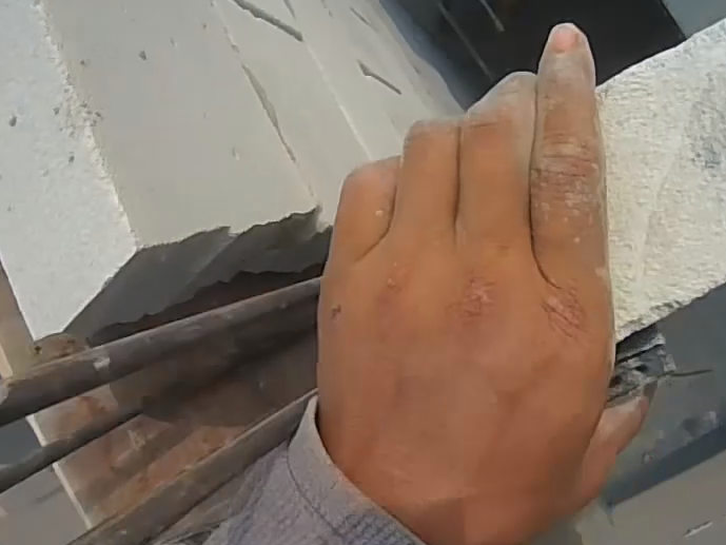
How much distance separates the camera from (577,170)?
17.0 cm

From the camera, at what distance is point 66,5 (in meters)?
0.261

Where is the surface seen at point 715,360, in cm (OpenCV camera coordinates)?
(70.4, 16.8, 115.7)

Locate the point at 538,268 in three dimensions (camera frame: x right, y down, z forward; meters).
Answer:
(0.047, -0.001, 0.172)

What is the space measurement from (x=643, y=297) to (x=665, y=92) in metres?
0.064

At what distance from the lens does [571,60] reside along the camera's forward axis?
0.179m

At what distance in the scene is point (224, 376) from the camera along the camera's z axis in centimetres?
39.8

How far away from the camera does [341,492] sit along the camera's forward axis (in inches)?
6.72

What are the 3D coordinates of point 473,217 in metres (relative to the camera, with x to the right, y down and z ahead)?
(0.030, -0.015, 0.179)

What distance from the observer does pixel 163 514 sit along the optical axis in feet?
0.434

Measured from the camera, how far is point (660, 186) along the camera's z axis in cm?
18.1

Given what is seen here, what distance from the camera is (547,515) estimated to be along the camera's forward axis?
0.582 ft

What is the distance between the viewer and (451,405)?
171 mm
